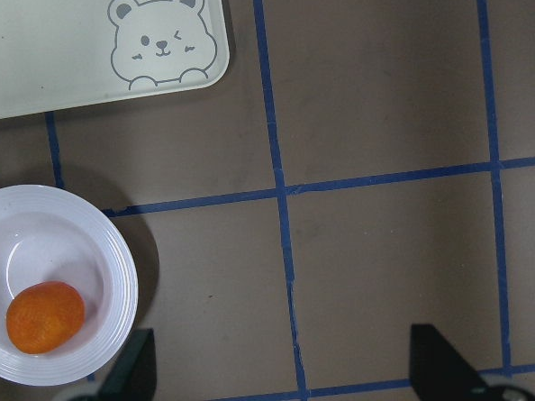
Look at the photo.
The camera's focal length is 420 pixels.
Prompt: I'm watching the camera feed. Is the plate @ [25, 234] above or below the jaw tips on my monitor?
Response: above

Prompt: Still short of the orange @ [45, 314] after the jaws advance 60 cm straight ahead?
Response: no

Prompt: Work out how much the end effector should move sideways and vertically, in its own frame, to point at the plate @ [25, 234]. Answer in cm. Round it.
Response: left 26 cm and down 3 cm

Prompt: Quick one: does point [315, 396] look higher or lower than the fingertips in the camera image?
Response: lower

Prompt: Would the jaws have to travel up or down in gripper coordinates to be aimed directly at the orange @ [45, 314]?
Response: down

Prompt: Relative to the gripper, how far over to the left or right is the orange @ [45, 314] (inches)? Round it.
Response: left 9 in

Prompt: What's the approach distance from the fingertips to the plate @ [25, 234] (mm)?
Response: 307 mm

